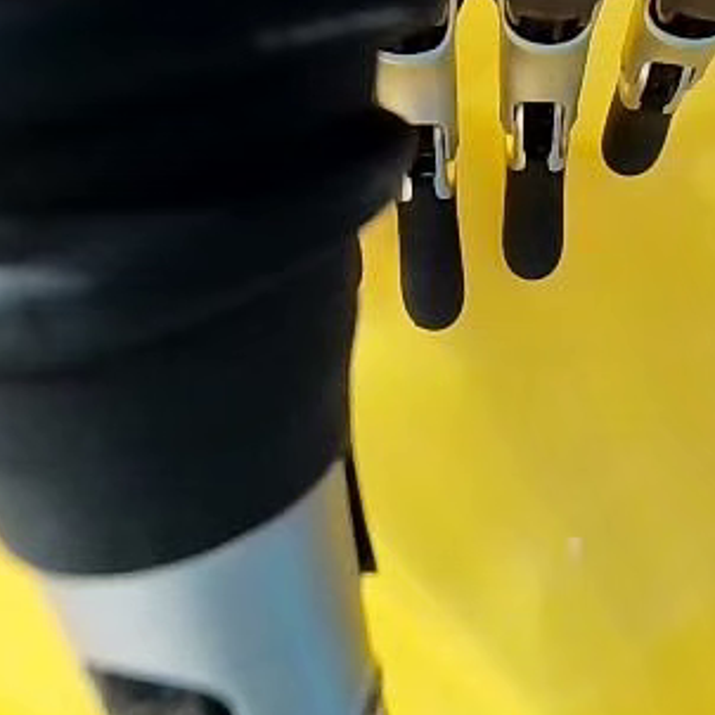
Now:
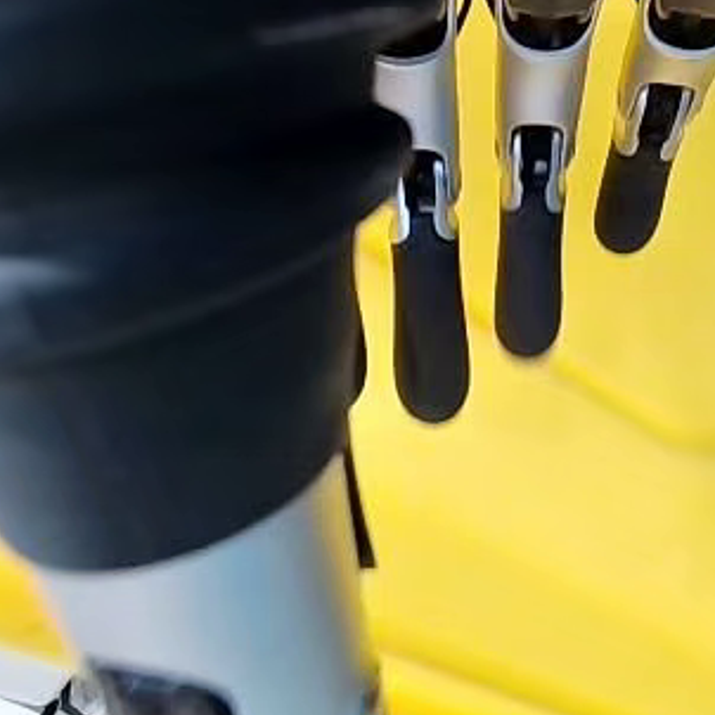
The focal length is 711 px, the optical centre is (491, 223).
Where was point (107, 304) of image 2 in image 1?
on the gripper
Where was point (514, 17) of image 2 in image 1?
on the gripper
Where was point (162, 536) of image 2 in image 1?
on the gripper
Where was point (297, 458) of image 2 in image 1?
on the gripper
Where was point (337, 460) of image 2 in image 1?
on the gripper
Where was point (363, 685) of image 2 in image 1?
on the gripper
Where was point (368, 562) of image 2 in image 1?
on the gripper
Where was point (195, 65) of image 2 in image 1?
on the gripper
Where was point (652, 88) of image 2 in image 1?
on the gripper
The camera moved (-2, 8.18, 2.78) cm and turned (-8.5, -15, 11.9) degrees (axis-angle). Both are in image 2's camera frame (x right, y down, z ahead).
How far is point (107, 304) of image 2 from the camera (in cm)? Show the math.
In image 1: it moves with the camera, so can't triangulate
Estimated depth ≈ 5.3 cm
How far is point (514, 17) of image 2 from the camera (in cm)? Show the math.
In image 1: it moves with the camera, so can't triangulate
Estimated depth ≈ 10.7 cm
